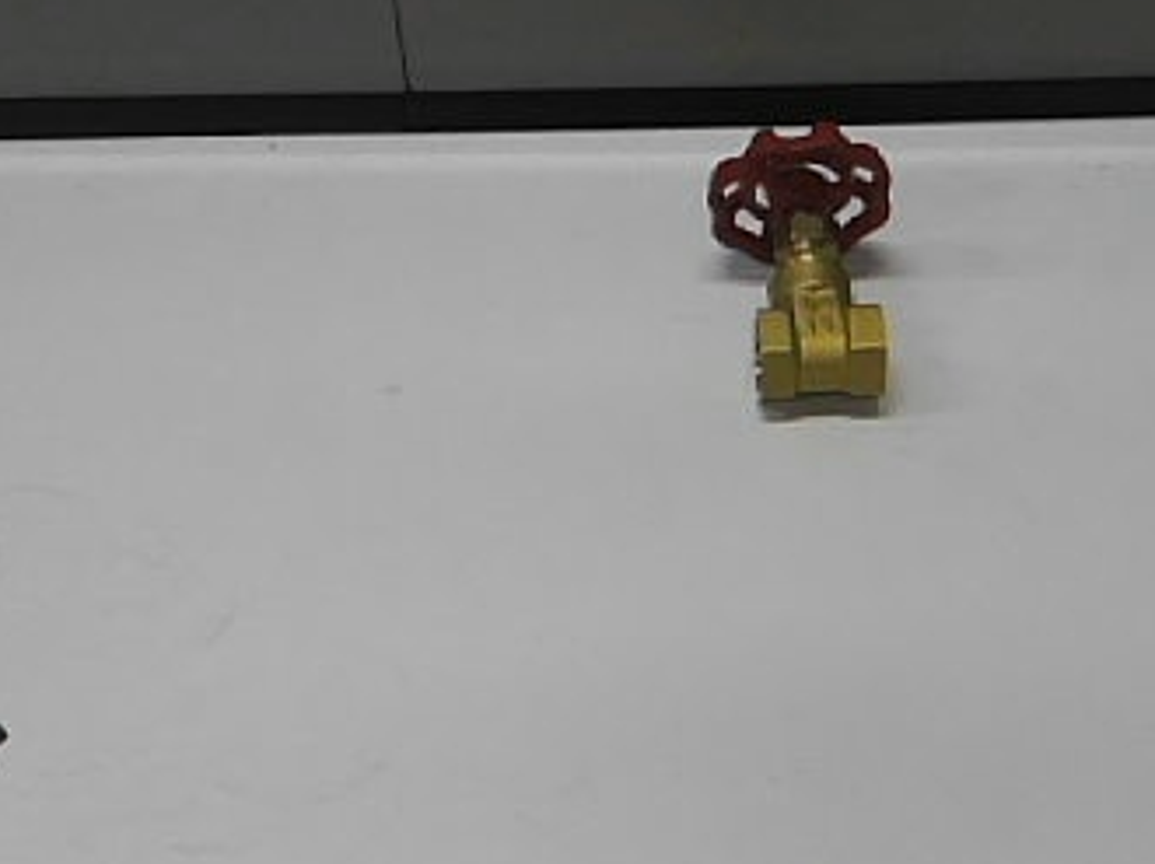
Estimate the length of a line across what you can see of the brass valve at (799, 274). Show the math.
Actual size ~ 7.3 cm
Endpoints: (799, 138), (799, 397)
Size in pixels = 397 - 138 = 259 px
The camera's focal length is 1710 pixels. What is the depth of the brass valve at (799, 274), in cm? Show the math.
Depth = focal length * actual size / size in pixels = 1710 * 7.3 / 259 = 48.2 cm
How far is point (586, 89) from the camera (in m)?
0.543
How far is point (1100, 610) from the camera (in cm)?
42.3
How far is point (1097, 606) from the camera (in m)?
0.424
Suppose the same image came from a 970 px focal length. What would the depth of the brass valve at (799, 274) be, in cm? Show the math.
Depth = focal length * actual size / size in pixels = 970 * 7.3 / 259 = 27.3 cm
